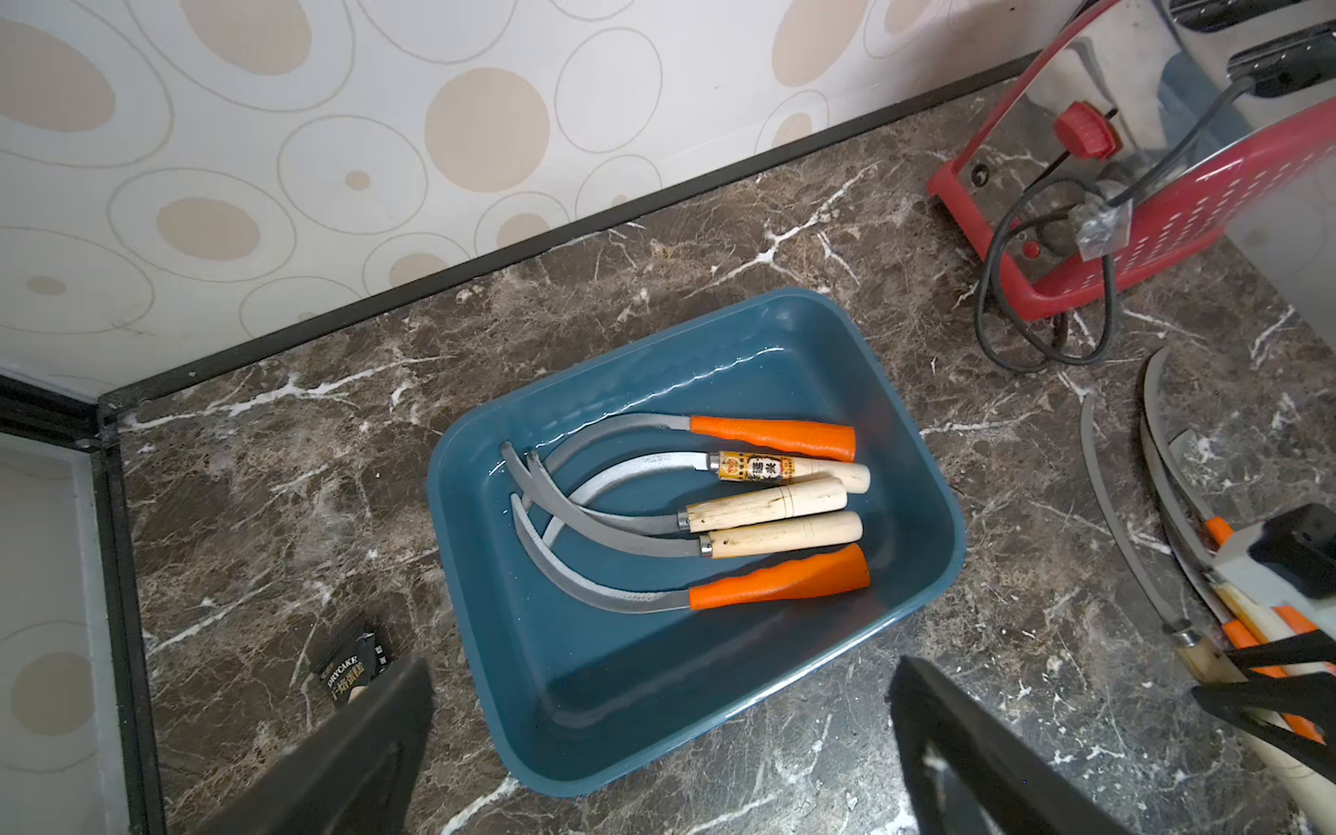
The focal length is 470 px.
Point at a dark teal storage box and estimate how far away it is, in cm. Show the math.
Pixel: (600, 688)
Endpoints: (461, 635), (906, 413)
Apparent size = sqrt((906 - 461)^2 + (635 - 413)^2) = 497 px
Physical size: about 35.1 cm
Distance from the camera = focal length * physical size / apparent size = 470 * 35.1 / 497 = 33.2 cm
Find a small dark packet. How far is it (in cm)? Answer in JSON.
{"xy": [355, 659], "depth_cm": 33.9}
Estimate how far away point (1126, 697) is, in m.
0.378
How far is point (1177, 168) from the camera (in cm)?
32.5
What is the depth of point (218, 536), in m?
0.380
